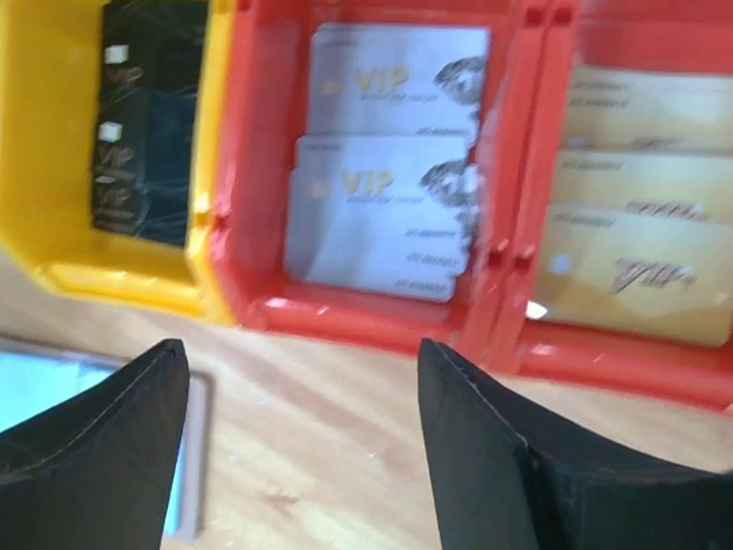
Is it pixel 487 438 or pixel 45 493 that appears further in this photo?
pixel 487 438

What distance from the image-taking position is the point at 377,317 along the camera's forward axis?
27.6 cm

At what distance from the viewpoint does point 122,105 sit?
1.032 feet

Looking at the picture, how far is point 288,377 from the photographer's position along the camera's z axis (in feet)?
1.07

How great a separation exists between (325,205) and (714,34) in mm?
193

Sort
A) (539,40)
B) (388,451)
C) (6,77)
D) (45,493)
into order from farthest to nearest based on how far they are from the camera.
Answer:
(388,451) → (6,77) → (539,40) → (45,493)

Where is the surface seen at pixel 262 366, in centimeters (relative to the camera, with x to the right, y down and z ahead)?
(-6.0, 5.2, 32.9)

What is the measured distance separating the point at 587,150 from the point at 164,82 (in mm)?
217

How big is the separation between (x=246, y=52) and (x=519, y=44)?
0.344 ft

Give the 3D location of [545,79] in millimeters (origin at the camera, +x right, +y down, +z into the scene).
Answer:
(63, -69, 217)

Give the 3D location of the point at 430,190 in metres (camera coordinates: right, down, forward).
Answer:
(0.031, -0.042, 0.300)

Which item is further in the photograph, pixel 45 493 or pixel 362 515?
pixel 362 515

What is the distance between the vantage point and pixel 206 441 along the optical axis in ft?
1.11

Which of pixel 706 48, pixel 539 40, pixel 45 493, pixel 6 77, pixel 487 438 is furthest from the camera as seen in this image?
pixel 706 48

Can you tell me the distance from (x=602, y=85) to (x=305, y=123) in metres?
0.14

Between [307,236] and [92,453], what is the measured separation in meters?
0.24

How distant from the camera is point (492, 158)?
0.23 m

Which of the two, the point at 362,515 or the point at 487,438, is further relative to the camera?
the point at 362,515

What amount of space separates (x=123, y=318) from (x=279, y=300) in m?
0.12

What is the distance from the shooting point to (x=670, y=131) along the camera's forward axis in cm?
28.2

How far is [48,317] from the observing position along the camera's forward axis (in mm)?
348

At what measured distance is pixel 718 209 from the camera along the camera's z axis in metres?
0.27

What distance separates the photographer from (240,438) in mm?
336
